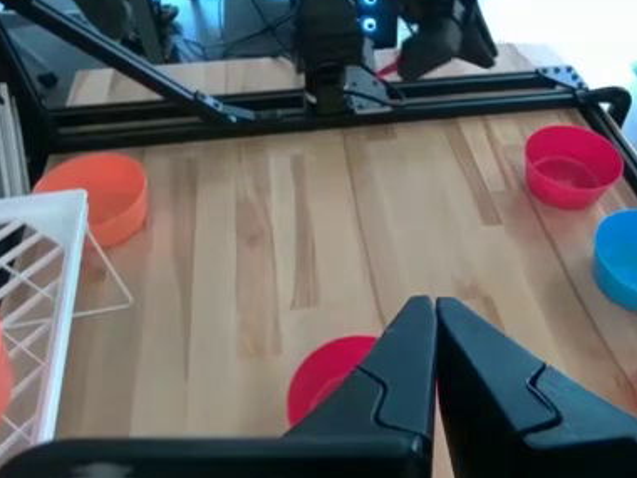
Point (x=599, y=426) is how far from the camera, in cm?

around 5.8 cm

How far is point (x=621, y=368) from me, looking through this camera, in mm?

around 493 mm

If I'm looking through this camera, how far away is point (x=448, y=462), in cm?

around 45.4 cm

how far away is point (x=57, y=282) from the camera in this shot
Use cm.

around 42.2 cm

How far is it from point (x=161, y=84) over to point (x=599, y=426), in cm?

around 68.9 cm

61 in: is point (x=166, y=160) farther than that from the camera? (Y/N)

N

